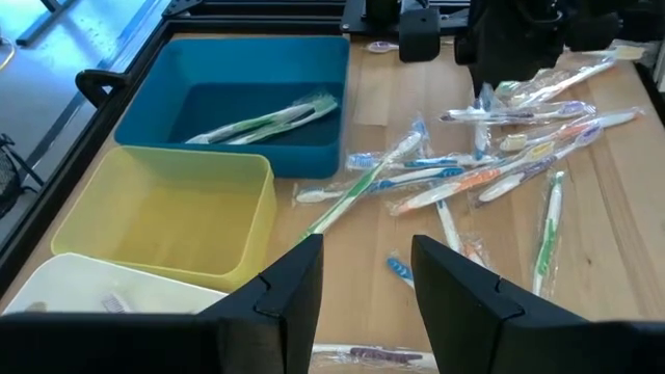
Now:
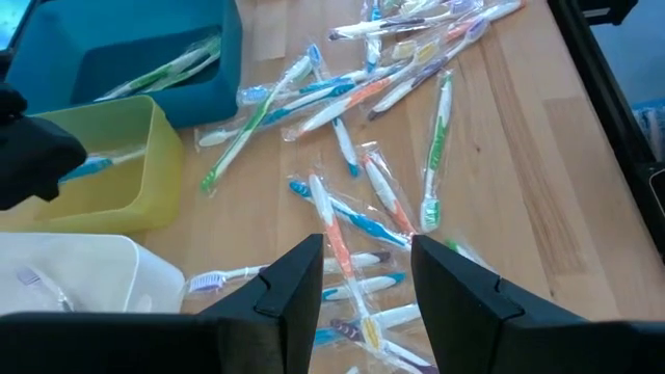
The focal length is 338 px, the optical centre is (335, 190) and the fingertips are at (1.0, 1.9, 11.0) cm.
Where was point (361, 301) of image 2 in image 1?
out of view
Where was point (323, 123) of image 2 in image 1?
[428, 203]
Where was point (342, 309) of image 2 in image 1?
out of view
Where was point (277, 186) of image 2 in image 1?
[373, 259]
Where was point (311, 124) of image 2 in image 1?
[416, 201]
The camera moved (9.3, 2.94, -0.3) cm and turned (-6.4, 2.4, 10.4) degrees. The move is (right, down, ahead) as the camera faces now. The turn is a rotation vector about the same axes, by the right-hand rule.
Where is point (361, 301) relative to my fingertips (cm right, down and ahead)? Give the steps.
Match in image 1: out of view, so can't triangulate
Depth by eye ≈ 28.5 cm
Right of the camera = (x - centre x) × depth / focal length = (361 - 335) × 28.5 / 338 = 2.2 cm
Down from the camera = (y - centre y) × depth / focal length = (301 - 190) × 28.5 / 338 = 9.4 cm
Offset = (right, down, depth) - fingertips = (2.2, 9.4, 28.5) - (1.0, 1.9, 11.0) = (1.2, 7.5, 17.5) cm
Would closing now pinch that exact spot? no
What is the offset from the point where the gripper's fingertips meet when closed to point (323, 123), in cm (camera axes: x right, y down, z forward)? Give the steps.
Match in image 1: (428, 203)
Lens distortion: small
Corrected for the turn = (428, 203) rotated by (6.4, -2.4, -10.4) degrees = (411, 150)
Disparity in x = 411 - 323 = 88 px
Pixels from centre = 411 - 335 = 76 px
Depth = (focal length × move right - pixels from centre × move ahead) / disparity = (338 × 9.3 - 76 × (-0.3)) / 88 = (3143.4 - (-22.8)) / 88 = 3166.2 / 88 = 36.0 cm
Right of the camera = (x - centre x) × depth / focal length = (323 - 335) × 36.0 / 338 = -1.3 cm
Down from the camera = (y - centre y) × depth / focal length = (123 - 190) × 36.0 / 338 = -7.1 cm
Offset = (right, down, depth) - fingertips = (-1.3, -7.1, 36.0) - (1.0, 1.9, 11.0) = (-2.3, -9.0, 25.0) cm
Would closing now pinch that exact spot? no
